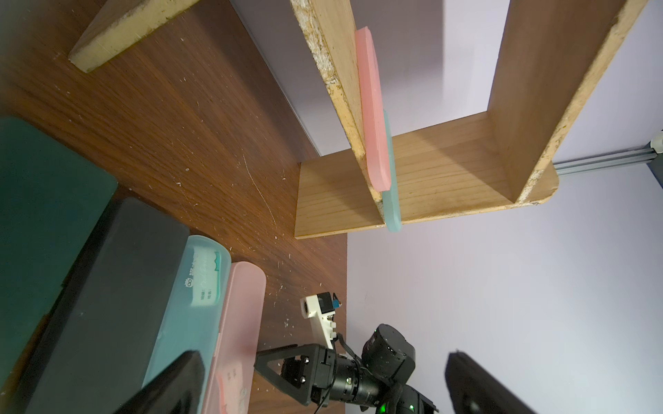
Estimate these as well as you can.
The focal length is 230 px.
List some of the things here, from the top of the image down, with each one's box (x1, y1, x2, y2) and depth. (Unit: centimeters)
wooden shelf: [291, 0, 646, 238], 23.9 cm
wooden shelf: [290, 0, 384, 223], 18.7 cm
wooden shelf: [69, 0, 198, 73], 17.8 cm
pink plastic case: [355, 27, 391, 191], 28.1 cm
light blue plastic case: [382, 110, 402, 232], 37.1 cm
dark gray case: [10, 198, 189, 414], 17.7 cm
light blue plastic case: [143, 235, 231, 390], 26.3 cm
pink plastic case: [201, 262, 266, 414], 30.1 cm

